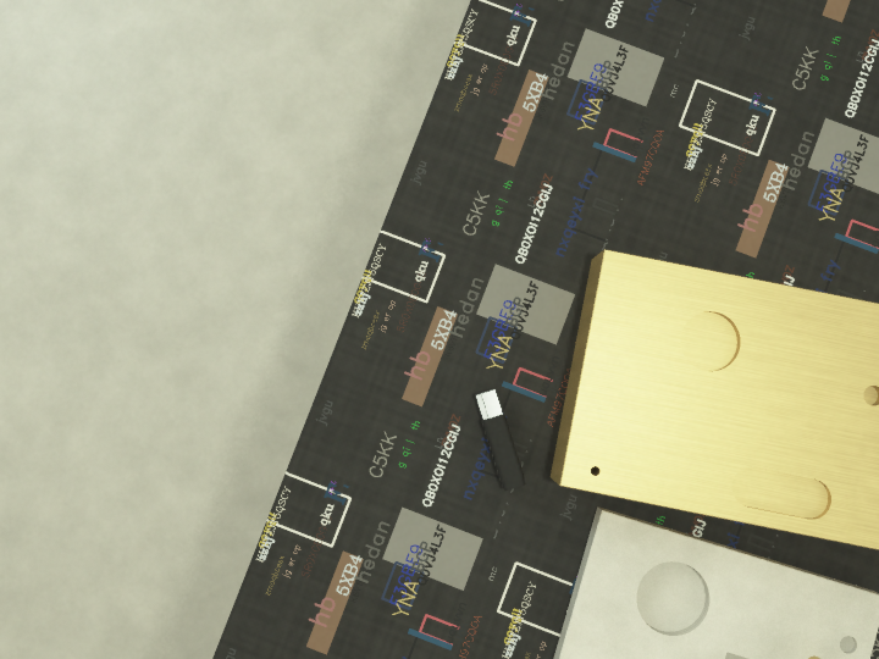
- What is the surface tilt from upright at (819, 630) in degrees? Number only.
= 90
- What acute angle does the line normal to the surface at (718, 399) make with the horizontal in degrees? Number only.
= 90
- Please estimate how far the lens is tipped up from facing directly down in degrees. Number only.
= 3
